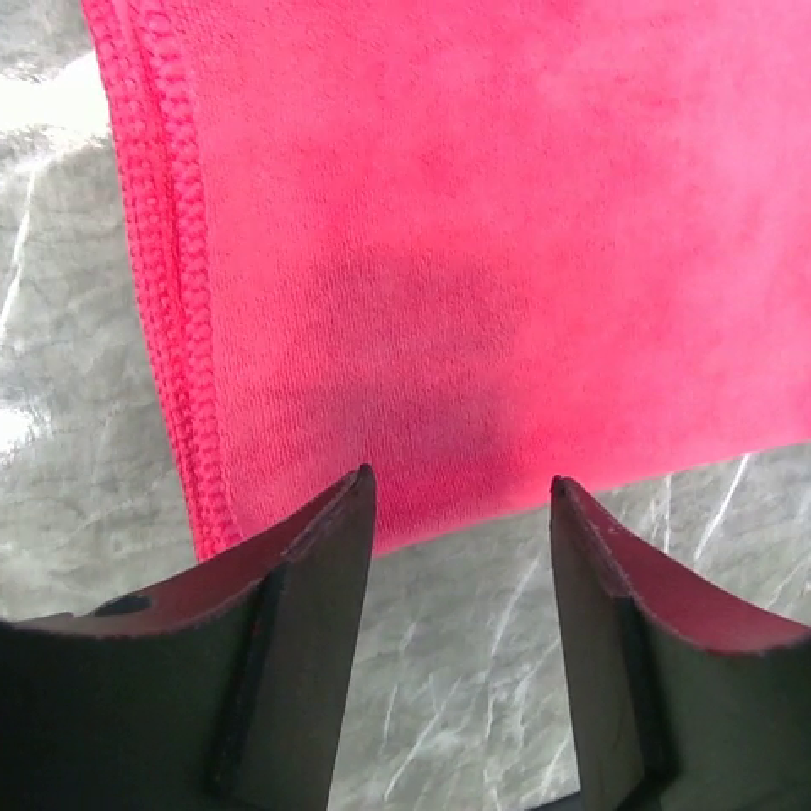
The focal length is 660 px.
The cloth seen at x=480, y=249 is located 7.6 centimeters from the end effector's fingertips.
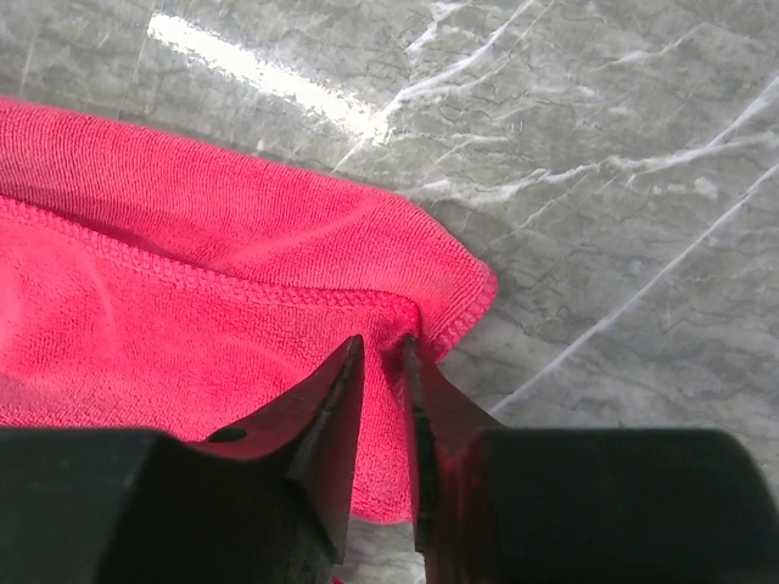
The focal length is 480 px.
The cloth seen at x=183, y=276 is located 6.9 centimeters from the end effector's fingertips.
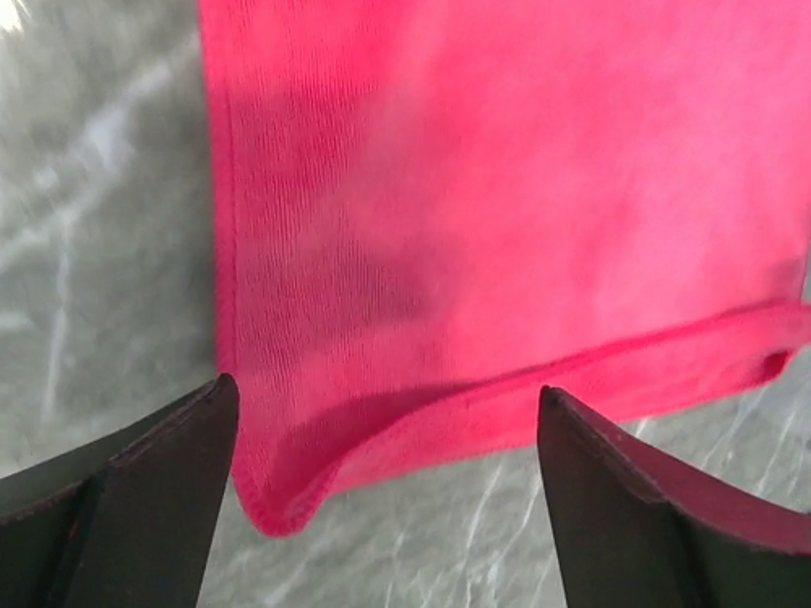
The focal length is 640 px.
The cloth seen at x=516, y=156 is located 11.4 centimeters from the end effector's fingertips.
